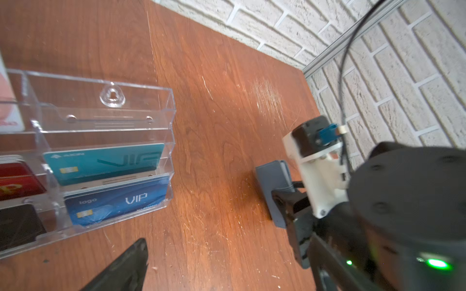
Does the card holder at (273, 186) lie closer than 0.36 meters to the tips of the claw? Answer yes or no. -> Yes.
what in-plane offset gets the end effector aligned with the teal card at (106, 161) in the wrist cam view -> 0.111 meters left and 0.012 meters up.
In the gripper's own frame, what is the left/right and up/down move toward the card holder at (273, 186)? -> 0.079 meters right and 0.090 meters down.
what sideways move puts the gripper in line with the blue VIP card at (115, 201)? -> 0.112 meters left.
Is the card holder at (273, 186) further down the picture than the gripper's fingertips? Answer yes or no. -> No.
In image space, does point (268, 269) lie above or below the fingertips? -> Below.
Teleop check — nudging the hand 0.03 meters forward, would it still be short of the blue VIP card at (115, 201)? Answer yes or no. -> Yes.
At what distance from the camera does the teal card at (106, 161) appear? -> 0.152 meters.
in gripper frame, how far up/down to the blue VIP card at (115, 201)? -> 0.029 meters down.
